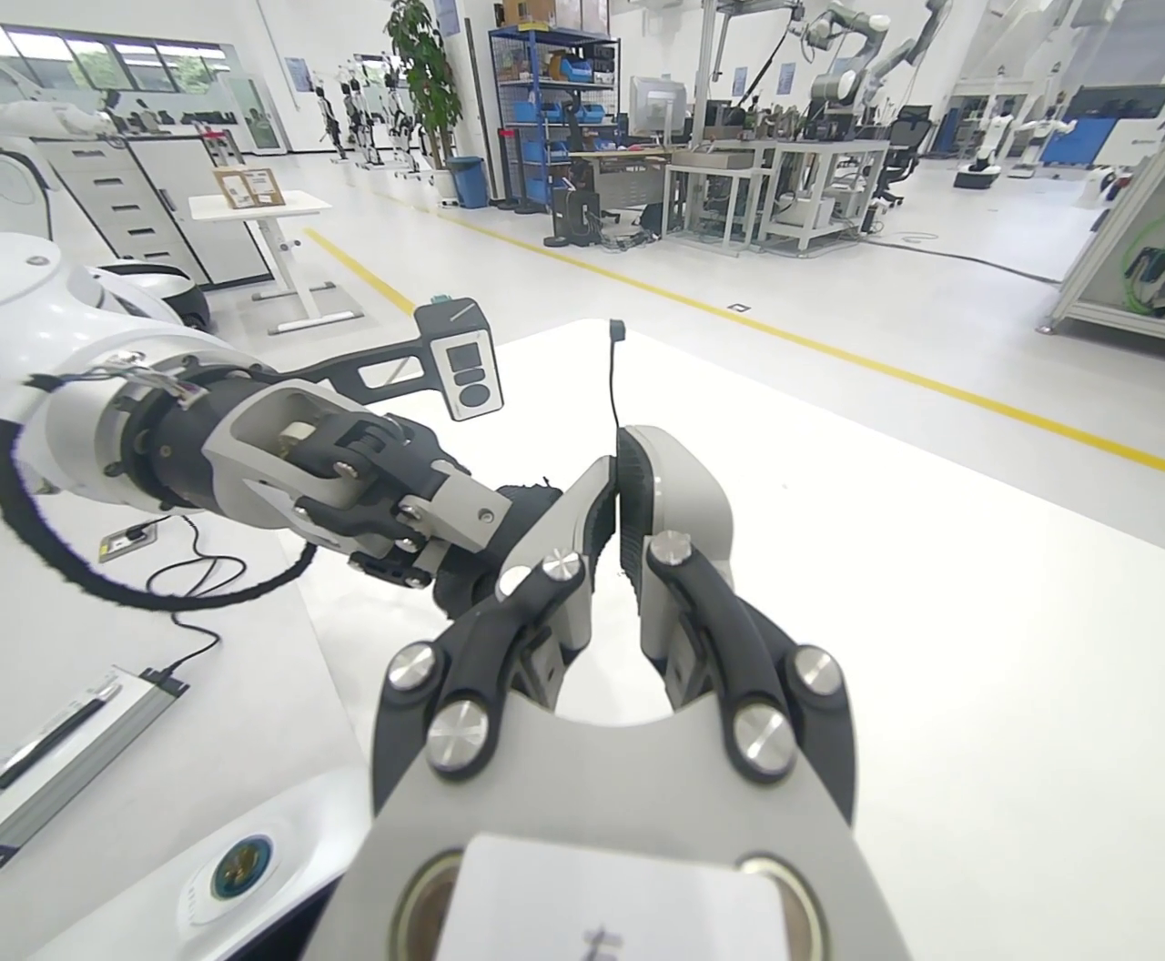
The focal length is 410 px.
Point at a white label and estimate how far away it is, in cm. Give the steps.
Position in the image: (523, 899)
Opposite edges: (453, 897), (779, 897)
Size in pixels = 779 - 453 = 326 px
Actual size ≈ 3.6 cm
Depth = focal length * actual size / size in pixels = 410 * 3.6 / 326 = 4.5 cm
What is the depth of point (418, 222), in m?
4.409
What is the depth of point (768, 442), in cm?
49.1
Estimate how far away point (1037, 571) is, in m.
0.350
